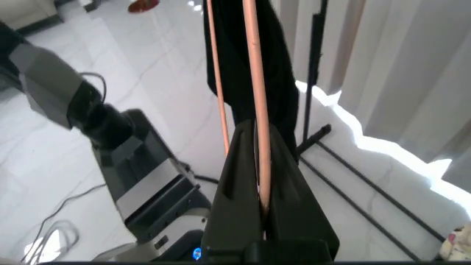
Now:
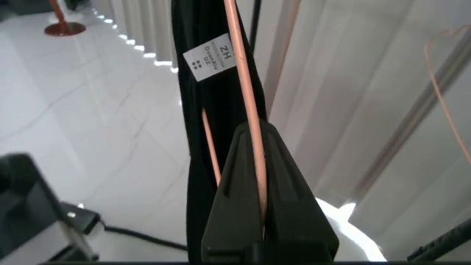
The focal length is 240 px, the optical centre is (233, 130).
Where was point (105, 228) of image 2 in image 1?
[195, 176]
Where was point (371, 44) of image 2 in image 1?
out of view
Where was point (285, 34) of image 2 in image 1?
out of view
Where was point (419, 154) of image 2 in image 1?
out of view
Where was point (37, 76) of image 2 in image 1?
[127, 52]
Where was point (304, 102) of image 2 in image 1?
[388, 47]
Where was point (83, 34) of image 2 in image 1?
[158, 7]
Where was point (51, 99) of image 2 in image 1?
[141, 71]
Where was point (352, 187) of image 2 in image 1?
[449, 141]
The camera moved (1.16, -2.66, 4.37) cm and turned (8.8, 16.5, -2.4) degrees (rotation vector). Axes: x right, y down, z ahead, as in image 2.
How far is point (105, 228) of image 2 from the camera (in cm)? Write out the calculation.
In image 1: (195, 176)
Lens distortion: small
Without the rotation = (195, 176) rotated by (-8.8, -16.5, 2.4) degrees = (112, 219)
Shift in y = 219 - 228 = -9 px, too small to triangulate
Depth by eye ≈ 109.6 cm
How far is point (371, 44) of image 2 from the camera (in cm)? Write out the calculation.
In image 1: out of view, so can't triangulate
Depth by eye ≈ 80.6 cm
